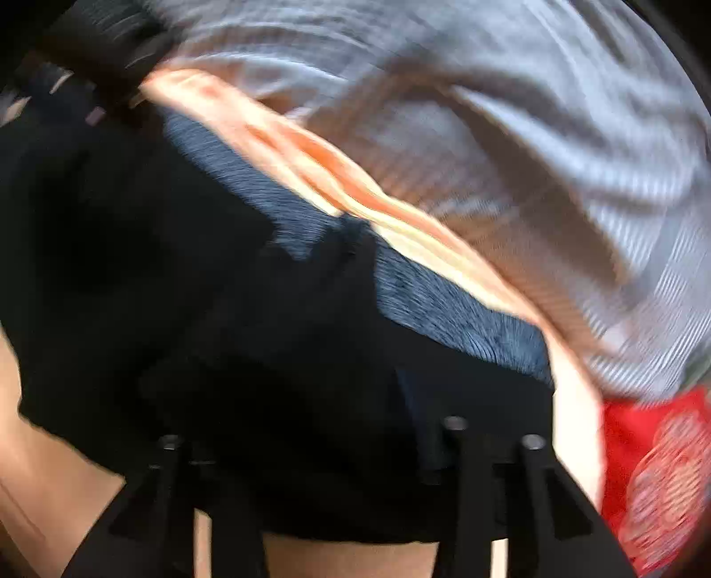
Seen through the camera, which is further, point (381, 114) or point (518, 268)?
point (518, 268)

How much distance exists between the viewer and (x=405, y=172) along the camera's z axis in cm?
19.5

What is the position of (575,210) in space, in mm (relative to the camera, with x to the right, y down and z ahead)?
(175, -73, 150)

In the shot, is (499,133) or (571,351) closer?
(499,133)

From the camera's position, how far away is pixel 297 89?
0.517 ft

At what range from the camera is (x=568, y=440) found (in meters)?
0.205

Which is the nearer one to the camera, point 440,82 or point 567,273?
point 440,82

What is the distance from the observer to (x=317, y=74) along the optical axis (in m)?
0.148

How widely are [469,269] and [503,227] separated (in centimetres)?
5.0

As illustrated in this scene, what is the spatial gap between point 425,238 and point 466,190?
53mm

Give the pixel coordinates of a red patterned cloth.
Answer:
[658,467]

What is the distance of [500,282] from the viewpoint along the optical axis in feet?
0.772

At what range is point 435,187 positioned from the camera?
194mm

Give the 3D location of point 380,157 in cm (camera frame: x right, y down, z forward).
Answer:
(2.4, -11.5, 19.3)

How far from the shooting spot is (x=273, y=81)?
15.4cm

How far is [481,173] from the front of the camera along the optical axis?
17.1 centimetres

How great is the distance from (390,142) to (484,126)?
0.072 metres

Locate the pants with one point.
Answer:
[133, 267]

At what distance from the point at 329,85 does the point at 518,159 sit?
14.5 cm
